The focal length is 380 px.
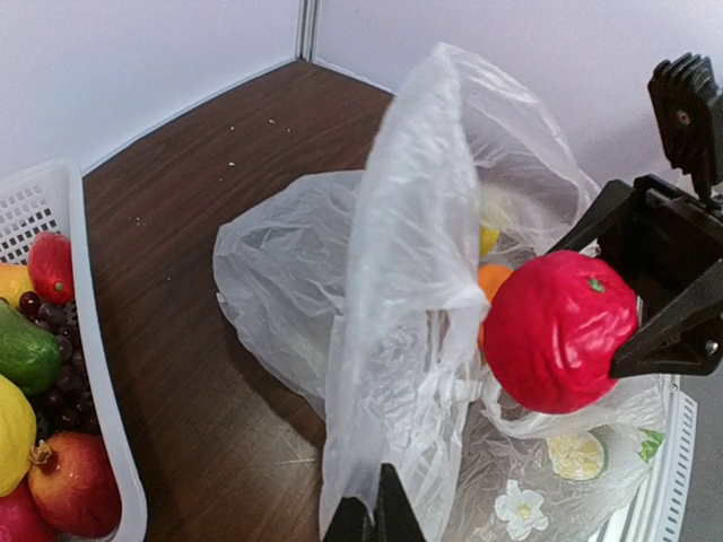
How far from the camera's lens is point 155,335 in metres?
0.30

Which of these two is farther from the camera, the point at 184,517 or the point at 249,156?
the point at 249,156

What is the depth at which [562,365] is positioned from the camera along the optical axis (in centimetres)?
13.6

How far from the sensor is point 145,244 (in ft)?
1.16

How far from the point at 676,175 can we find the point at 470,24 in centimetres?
42.1

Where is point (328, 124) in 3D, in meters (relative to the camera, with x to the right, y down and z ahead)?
(-0.063, -0.231, 0.523)

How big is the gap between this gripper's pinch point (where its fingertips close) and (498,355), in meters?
0.09

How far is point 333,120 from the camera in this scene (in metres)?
0.53

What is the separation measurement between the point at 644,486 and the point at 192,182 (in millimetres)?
607

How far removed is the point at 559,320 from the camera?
13.8 cm

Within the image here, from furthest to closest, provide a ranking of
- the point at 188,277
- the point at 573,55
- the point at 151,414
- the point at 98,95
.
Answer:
the point at 573,55 > the point at 98,95 > the point at 188,277 > the point at 151,414

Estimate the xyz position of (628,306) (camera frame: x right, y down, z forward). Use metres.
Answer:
(0.109, 0.010, 0.136)

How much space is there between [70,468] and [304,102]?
1.855ft

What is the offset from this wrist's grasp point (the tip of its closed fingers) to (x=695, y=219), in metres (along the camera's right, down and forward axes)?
(0.163, -0.085, 0.050)

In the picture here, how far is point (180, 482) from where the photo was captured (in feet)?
0.78

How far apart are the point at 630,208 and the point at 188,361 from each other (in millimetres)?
343

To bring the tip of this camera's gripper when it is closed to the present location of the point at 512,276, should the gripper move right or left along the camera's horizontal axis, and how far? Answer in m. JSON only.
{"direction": "right", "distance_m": 0.063}

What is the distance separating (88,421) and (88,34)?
0.44m

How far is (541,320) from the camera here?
5.63 inches

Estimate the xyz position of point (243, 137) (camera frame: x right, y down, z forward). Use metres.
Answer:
(-0.176, -0.201, 0.479)

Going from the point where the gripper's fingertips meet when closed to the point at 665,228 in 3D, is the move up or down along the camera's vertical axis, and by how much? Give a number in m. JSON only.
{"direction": "up", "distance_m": 0.082}

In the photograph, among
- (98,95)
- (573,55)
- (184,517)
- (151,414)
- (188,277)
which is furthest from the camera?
(573,55)

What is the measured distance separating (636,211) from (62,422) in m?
0.41

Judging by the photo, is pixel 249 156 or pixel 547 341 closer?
pixel 547 341

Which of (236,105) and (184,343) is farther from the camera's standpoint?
(236,105)

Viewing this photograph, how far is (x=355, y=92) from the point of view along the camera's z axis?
0.60 meters

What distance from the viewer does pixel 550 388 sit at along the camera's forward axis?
5.58 inches
